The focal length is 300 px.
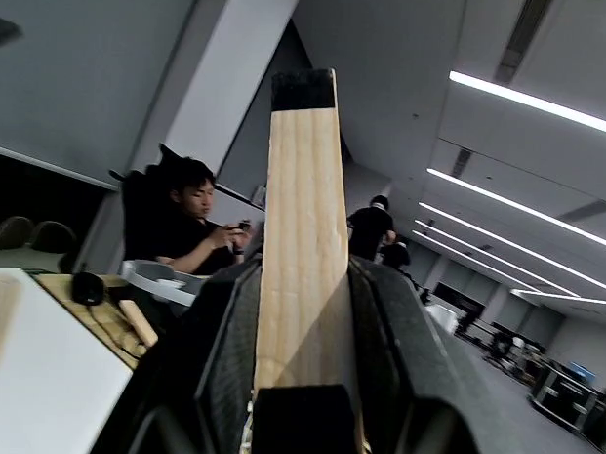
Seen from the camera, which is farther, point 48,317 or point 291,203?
point 48,317

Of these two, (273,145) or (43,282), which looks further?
(43,282)

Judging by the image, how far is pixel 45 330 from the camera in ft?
1.55

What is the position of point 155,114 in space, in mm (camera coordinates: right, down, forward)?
(-753, -571, 1570)

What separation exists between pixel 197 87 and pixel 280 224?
1693mm

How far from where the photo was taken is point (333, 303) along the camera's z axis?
0.276ft

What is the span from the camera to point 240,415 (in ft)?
0.21

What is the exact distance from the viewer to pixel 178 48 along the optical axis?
61.85 inches

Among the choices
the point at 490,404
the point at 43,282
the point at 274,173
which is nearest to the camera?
the point at 490,404

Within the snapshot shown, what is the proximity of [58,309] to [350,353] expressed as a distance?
25.96 inches

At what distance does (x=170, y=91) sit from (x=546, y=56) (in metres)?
2.31

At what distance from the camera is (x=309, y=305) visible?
8.4 cm

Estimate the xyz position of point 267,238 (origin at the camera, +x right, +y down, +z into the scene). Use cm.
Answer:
(-1.2, 0.4, 9.9)

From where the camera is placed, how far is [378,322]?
62mm

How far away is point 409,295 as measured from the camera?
68mm

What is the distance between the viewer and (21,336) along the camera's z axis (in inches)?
17.18

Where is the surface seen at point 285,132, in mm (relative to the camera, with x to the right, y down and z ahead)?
(-7, -38, 123)

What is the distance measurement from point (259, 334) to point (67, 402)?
46.2cm

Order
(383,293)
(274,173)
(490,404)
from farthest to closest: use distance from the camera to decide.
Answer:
(274,173)
(383,293)
(490,404)

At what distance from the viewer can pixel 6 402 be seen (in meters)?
0.33

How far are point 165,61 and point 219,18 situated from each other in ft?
1.12

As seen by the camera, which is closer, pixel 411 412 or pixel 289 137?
pixel 411 412
